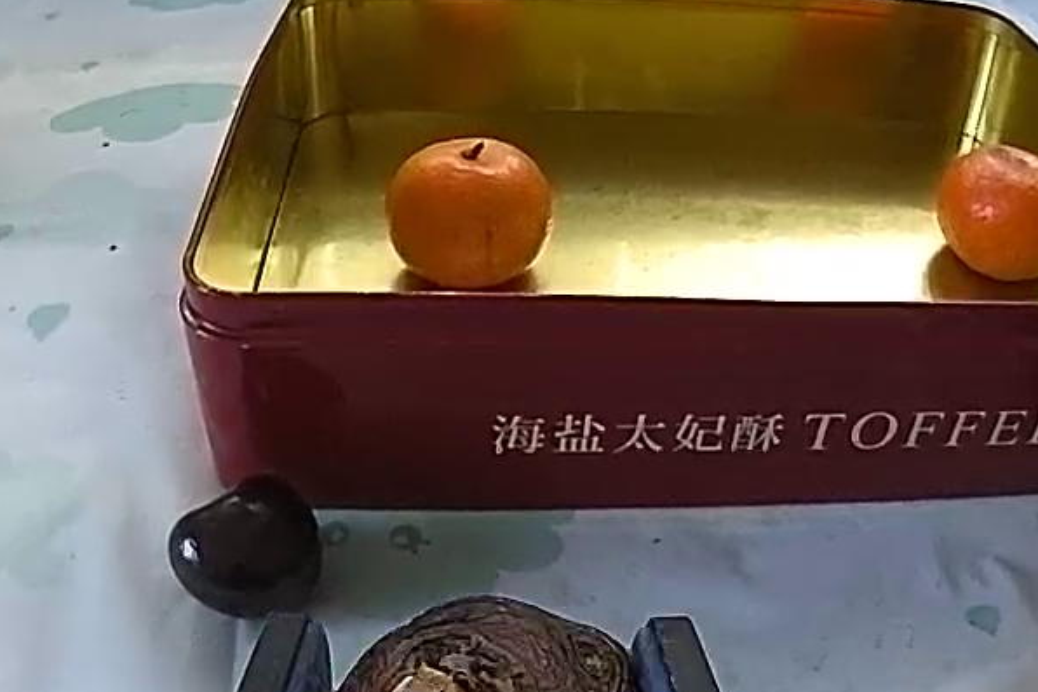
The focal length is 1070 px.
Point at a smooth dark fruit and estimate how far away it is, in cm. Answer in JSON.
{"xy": [251, 549], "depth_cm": 18.4}
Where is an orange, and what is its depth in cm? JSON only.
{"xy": [464, 211], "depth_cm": 25.6}
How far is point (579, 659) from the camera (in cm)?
11.2
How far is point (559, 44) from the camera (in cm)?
33.6
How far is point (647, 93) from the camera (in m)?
0.347
